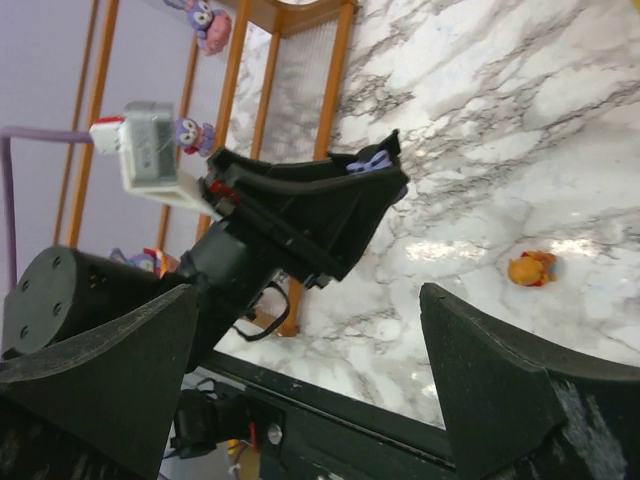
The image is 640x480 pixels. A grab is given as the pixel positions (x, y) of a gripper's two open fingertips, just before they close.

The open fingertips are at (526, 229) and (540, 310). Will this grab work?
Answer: Yes

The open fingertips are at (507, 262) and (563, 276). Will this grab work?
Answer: Yes

